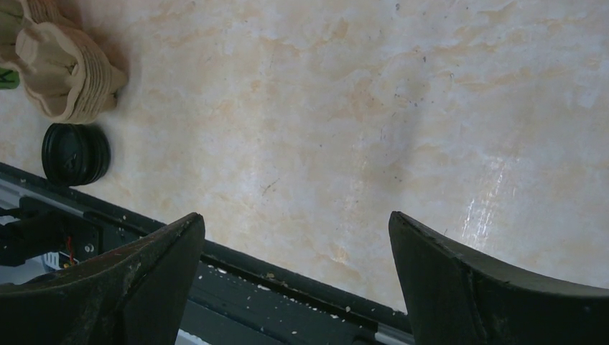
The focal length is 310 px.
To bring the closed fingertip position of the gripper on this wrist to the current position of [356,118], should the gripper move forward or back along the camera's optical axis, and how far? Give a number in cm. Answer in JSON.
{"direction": "forward", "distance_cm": 17.4}

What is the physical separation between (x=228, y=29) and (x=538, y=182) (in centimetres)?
35.8

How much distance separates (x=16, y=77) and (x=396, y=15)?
21.94 inches

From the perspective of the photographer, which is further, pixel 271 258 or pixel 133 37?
pixel 133 37

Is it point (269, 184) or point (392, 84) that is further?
point (269, 184)

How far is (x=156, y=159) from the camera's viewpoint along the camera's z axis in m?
0.430

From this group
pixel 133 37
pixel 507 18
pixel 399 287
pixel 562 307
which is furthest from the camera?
pixel 133 37

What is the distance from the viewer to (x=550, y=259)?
278 millimetres

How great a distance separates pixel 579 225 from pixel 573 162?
0.056 m

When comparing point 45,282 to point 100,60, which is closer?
point 45,282

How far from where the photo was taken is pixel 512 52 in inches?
10.50

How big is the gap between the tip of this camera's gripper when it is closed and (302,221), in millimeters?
216

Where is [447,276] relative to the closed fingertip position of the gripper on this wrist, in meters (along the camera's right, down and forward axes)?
(0.046, 0.010, -0.058)

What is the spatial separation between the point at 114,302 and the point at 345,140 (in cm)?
27.8

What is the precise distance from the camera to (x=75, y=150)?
440mm

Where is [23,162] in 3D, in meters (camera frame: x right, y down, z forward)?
(-0.499, -0.021, 0.544)

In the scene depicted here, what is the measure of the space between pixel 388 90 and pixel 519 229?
179mm

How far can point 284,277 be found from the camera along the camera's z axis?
0.388 m

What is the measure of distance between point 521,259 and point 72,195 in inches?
25.01

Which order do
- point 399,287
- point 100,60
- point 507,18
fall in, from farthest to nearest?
point 100,60, point 399,287, point 507,18

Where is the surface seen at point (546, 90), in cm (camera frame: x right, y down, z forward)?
(20.7, -7.2, 26.2)

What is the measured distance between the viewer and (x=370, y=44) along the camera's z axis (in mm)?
308

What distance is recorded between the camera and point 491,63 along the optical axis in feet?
0.897

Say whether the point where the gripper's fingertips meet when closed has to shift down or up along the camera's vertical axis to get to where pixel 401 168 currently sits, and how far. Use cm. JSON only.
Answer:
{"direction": "up", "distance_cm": 2.7}

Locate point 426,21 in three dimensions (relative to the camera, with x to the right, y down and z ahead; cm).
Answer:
(11.3, -14.3, 28.7)

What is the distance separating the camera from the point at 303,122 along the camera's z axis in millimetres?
345

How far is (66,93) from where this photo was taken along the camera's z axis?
407mm
